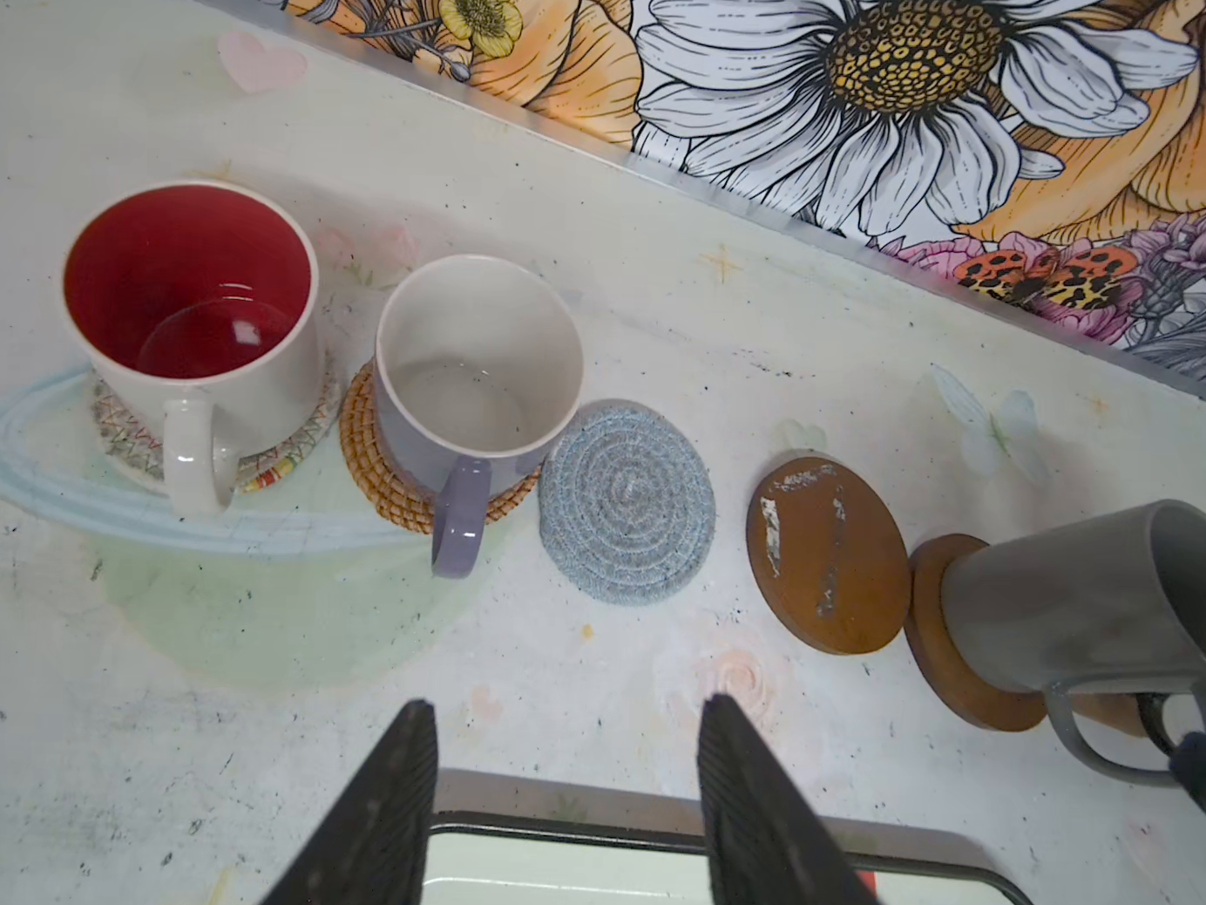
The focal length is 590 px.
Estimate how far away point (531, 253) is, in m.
0.39
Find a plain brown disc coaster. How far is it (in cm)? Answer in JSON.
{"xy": [1007, 711], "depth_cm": 34.9}
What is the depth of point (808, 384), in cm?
41.8
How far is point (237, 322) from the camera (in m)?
0.29
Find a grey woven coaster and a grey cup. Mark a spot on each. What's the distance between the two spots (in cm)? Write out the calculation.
Grey woven coaster: pixel (624, 479), depth: about 33.3 cm
Grey cup: pixel (1118, 602), depth: about 27.4 cm
Difference across the image: about 23.1 cm
Depth difference = 33.3 - 27.4 = 5.9 cm
Straight-line distance = sqrt(difference across the image^2 + depth difference^2) = sqrt(23.1^2 + 5.9^2) = 23.8 cm
